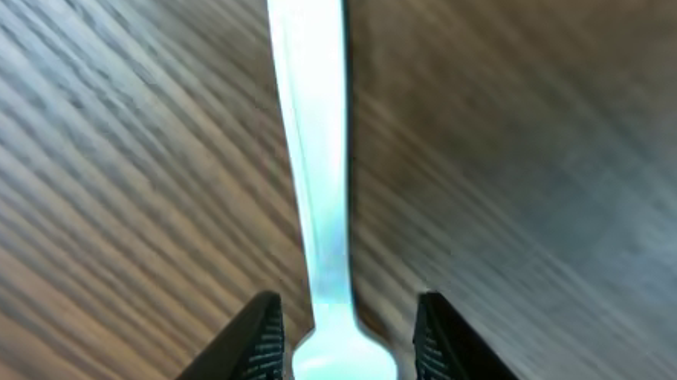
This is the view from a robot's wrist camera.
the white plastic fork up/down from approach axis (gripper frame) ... down 3cm
